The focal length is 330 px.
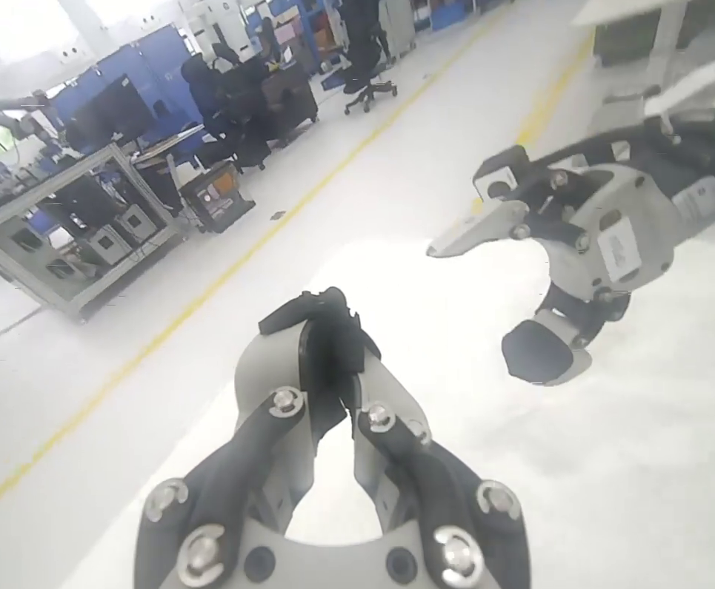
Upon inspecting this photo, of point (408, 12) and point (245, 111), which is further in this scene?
point (408, 12)

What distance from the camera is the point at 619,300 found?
0.757ft

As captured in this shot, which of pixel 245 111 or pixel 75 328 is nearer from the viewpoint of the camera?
pixel 75 328

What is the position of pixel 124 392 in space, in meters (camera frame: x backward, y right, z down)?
(-1.723, -1.324, 0.563)

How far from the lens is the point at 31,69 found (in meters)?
4.562

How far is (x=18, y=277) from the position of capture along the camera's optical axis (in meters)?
2.257

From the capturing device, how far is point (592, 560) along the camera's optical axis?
25.0 cm

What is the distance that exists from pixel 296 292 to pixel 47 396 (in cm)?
181.5

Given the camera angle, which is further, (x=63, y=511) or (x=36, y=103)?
(x=36, y=103)

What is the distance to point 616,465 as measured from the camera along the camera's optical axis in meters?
0.295

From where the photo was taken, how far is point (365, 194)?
2551 mm

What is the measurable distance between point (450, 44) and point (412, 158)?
11.041ft

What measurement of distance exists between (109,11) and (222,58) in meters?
2.462

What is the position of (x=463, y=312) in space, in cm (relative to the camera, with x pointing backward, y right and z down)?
(-49.0, 15.0, 3.1)

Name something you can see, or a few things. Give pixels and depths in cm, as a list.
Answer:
- aluminium-framed rack (78, 240): 265.8 cm

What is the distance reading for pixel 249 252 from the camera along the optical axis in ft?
8.211

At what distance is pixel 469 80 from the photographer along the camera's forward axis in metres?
3.620

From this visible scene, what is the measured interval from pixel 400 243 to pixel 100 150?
3.117 meters
